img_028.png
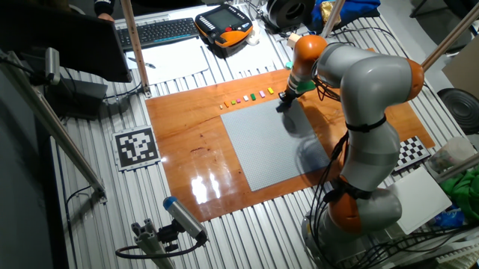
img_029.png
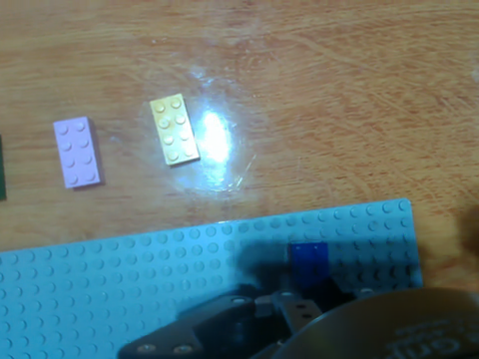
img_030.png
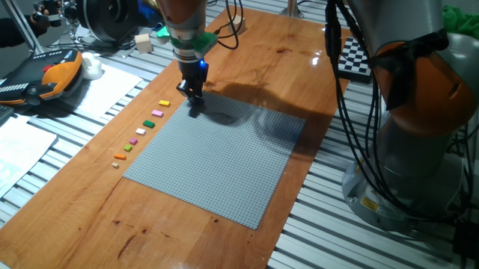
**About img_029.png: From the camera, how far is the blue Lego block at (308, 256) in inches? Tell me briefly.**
The depth is 8.0 in.

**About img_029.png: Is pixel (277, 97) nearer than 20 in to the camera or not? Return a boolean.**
true

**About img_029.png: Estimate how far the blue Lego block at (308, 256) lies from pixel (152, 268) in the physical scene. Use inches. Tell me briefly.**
Estimated: 3.0 in.

